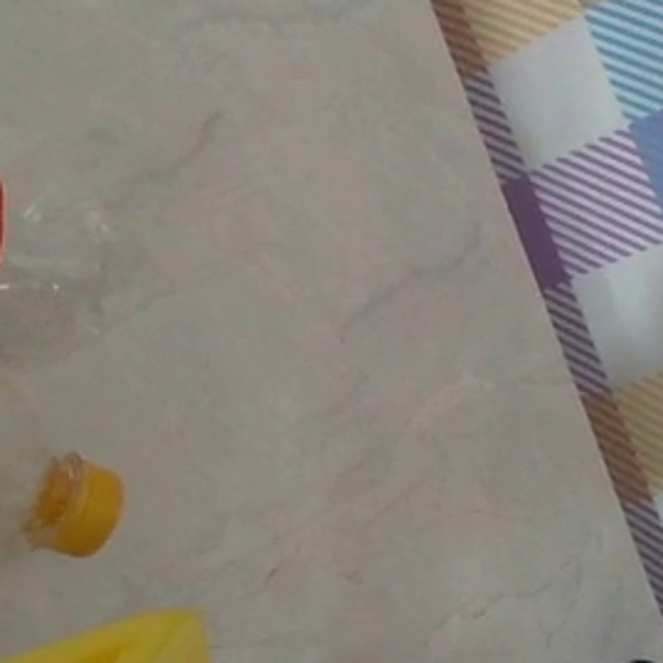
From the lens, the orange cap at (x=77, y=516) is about 31 cm away.
